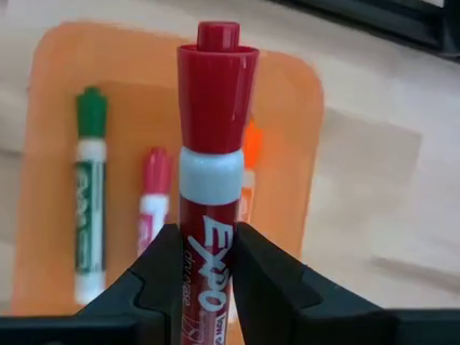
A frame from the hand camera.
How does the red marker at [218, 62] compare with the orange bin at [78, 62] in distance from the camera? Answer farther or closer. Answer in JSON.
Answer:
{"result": "closer"}
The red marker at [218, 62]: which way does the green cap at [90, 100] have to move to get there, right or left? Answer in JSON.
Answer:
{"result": "right"}
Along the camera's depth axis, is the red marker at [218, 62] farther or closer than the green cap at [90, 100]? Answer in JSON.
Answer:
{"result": "closer"}
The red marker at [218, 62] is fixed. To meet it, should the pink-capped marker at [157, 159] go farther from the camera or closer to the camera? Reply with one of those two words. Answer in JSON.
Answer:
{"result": "closer"}
